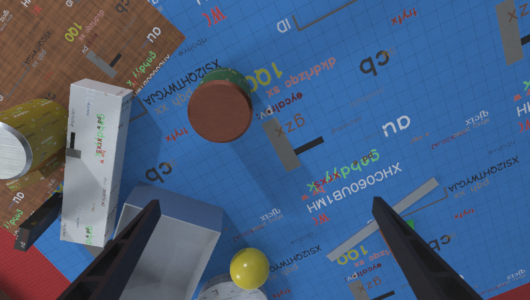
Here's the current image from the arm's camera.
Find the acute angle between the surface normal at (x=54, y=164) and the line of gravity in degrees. 90
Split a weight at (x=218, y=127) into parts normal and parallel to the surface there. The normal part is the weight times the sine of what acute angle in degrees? 90
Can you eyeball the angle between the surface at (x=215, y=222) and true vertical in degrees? 0
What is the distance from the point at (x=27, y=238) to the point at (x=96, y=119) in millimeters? 181
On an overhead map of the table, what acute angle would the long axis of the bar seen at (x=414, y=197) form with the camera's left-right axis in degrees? 42
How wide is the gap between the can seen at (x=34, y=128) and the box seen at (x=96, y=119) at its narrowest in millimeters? 8
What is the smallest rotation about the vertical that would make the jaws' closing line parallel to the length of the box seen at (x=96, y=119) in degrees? 73
